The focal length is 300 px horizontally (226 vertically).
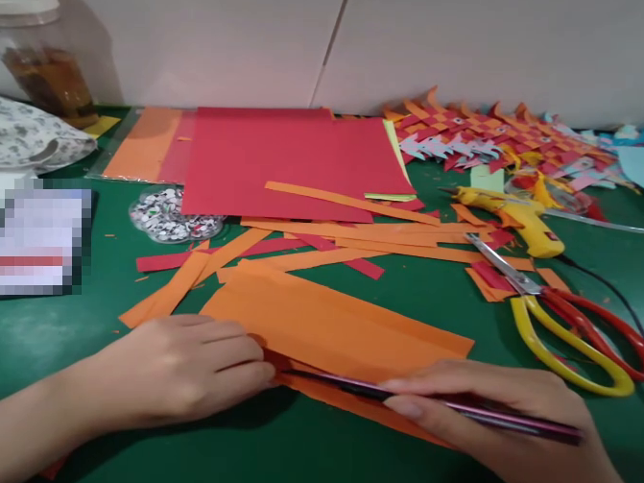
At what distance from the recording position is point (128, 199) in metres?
0.284

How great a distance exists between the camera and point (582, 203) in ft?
1.585

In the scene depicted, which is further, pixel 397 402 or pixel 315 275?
pixel 315 275

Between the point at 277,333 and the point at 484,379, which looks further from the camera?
the point at 277,333

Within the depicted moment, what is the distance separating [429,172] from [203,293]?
37.7cm

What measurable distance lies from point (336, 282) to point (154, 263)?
0.170 m

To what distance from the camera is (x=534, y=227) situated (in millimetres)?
393

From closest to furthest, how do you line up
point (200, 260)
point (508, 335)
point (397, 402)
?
point (397, 402) < point (200, 260) < point (508, 335)

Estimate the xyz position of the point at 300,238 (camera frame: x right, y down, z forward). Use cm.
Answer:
(-2.3, -0.3, 31.3)

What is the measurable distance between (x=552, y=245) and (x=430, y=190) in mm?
145

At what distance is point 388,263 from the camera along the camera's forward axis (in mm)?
324

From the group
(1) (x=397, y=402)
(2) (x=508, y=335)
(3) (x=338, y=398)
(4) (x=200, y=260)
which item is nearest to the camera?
(1) (x=397, y=402)

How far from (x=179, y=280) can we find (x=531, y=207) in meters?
0.411

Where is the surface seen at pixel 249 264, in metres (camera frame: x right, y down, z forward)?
(-0.067, 0.028, 0.271)

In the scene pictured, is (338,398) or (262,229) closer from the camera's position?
(338,398)

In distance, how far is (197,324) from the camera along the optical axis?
175 mm

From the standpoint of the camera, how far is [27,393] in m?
0.138

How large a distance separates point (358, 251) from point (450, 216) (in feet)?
0.478

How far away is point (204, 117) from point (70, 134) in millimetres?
192

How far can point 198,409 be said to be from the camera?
5.76 inches

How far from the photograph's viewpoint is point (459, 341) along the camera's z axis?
0.898 ft

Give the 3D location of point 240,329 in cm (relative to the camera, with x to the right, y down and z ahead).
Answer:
(-5.2, 7.5, 18.7)

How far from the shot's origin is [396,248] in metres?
0.339
